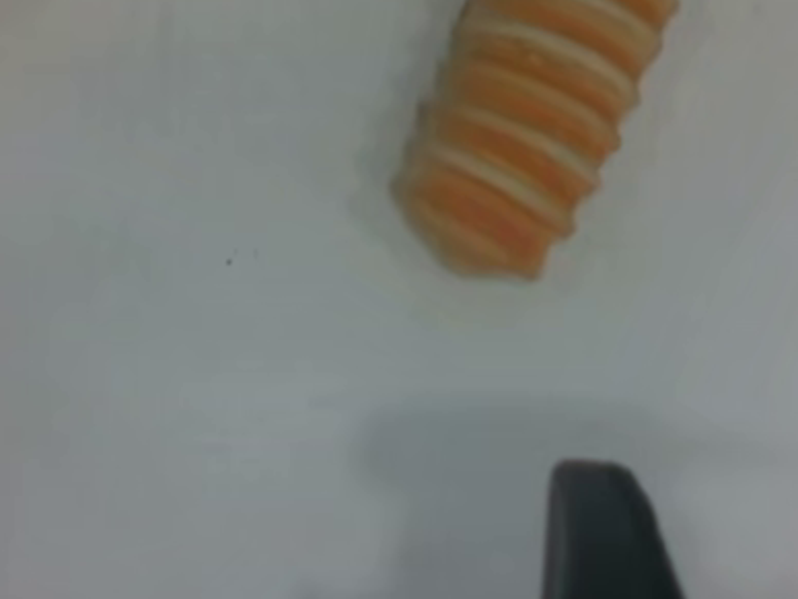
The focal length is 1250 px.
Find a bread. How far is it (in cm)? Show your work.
Position in the image: (572, 5)
Opposite edges: (460, 23), (635, 99)
Size in pixels = sqrt((635 - 460)^2 + (99 - 23)^2) = 191 px
True size: about 6.0 cm
Distance = focal length * true size / size in pixels = 1250 * 6.0 / 191 = 39.3 cm
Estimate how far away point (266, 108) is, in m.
0.420
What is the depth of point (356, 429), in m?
0.405
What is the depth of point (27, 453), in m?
0.400
